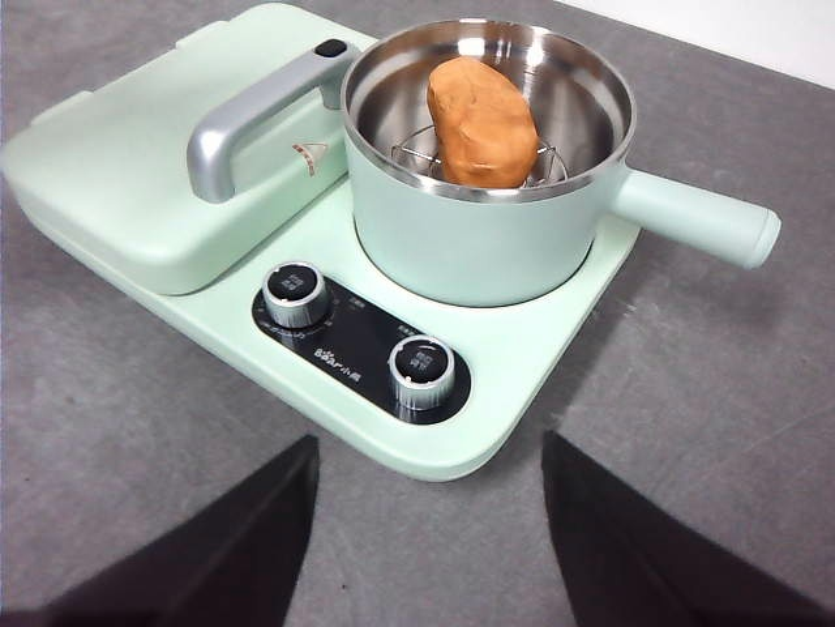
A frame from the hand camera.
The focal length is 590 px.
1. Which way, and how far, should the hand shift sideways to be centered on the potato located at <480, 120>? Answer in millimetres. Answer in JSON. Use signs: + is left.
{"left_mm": -28}
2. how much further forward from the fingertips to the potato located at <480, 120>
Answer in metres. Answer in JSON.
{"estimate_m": 0.225}
